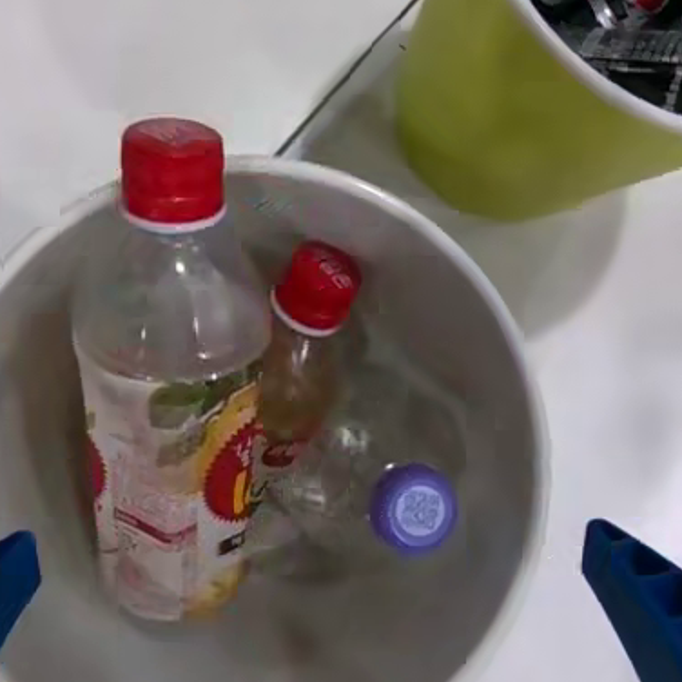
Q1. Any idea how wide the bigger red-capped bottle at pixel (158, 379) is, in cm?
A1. ~6.1 cm

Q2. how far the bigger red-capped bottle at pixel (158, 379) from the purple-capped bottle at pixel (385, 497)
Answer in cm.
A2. ~9.2 cm

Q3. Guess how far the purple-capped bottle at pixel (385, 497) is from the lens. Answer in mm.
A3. ~258 mm

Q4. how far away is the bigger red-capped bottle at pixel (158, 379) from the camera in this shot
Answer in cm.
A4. ~23.2 cm

